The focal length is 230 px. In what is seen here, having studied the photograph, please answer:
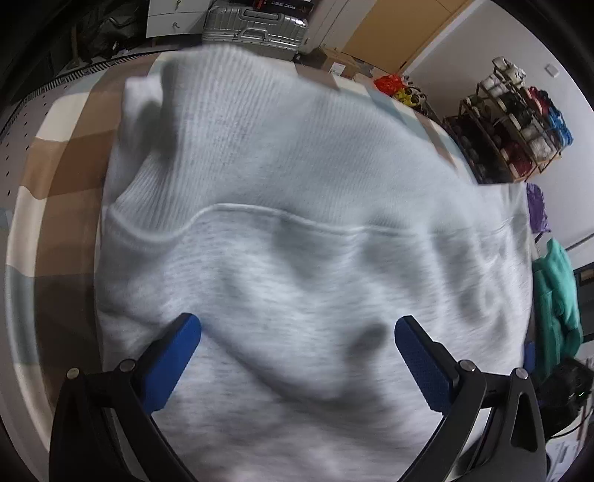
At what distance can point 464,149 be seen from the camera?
3.337 feet

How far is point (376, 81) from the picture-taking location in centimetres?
121.0

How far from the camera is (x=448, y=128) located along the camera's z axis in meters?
1.081

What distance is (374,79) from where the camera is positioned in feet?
4.138

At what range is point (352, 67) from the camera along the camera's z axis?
0.920m

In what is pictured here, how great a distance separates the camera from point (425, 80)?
1306 mm

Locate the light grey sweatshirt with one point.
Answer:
(297, 230)

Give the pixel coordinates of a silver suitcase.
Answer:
(256, 26)
